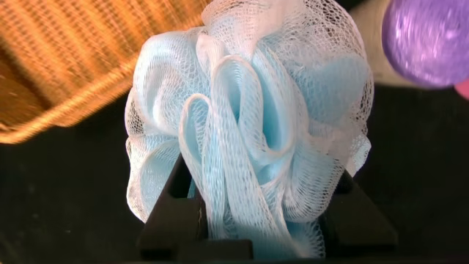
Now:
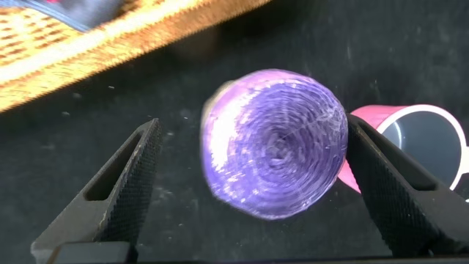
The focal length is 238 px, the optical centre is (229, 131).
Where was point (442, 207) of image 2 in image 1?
on the gripper
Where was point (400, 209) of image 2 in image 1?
on the gripper
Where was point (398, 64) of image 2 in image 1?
out of view
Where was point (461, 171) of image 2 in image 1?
out of view
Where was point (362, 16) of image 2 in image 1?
out of view
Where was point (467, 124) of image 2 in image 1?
out of view
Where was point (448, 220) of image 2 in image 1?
on the gripper
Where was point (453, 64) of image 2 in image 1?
out of view
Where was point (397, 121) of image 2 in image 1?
out of view
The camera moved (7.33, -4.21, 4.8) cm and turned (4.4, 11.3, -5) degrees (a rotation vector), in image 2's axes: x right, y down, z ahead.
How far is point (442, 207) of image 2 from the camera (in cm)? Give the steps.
Match in image 1: it moves with the camera, so can't triangulate
Depth by eye ≈ 6.8 cm
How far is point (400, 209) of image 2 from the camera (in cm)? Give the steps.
Match in image 1: it moves with the camera, so can't triangulate
Depth by eye ≈ 7.6 cm
